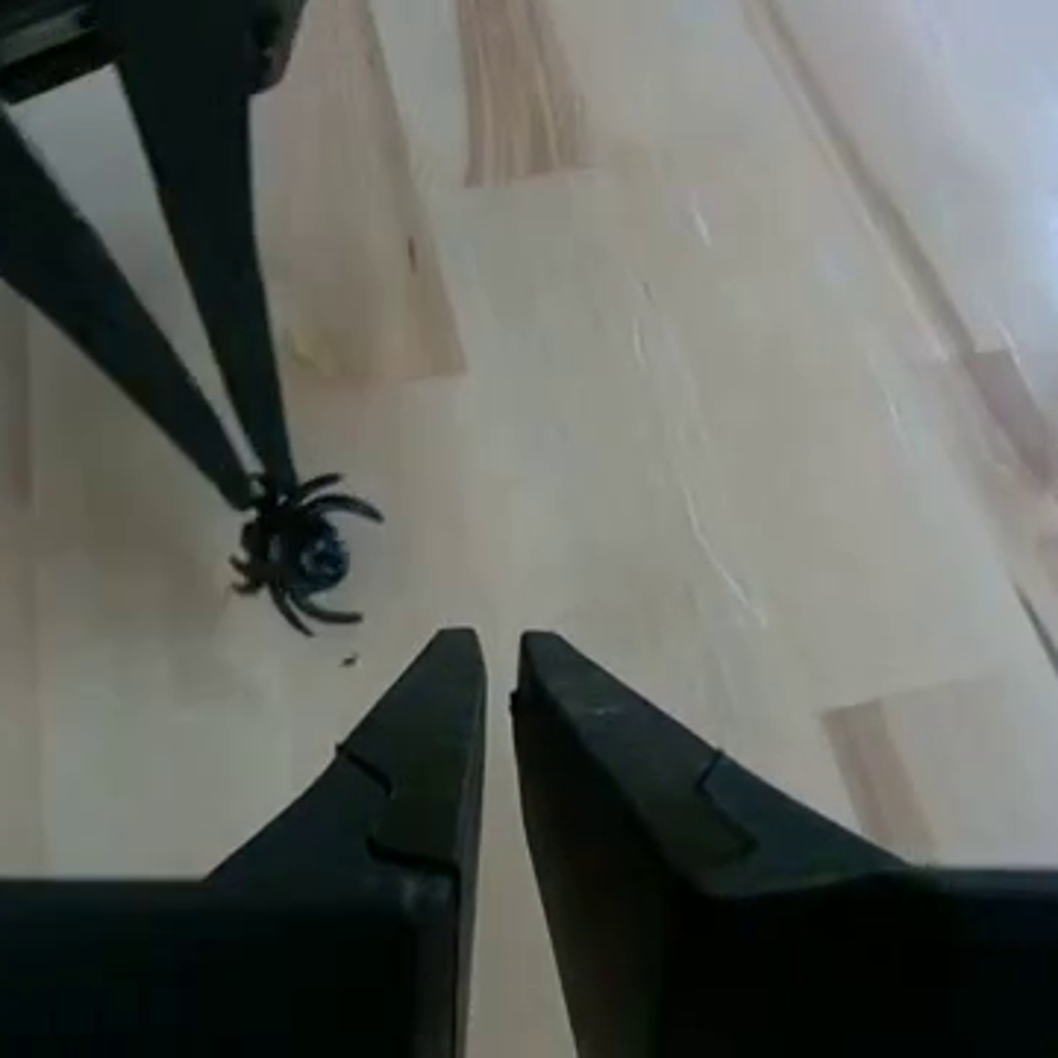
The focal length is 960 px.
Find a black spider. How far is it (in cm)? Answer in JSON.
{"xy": [292, 559], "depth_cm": 16.7}
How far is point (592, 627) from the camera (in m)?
0.170
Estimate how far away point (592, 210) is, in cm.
21.1
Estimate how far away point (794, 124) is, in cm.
22.2
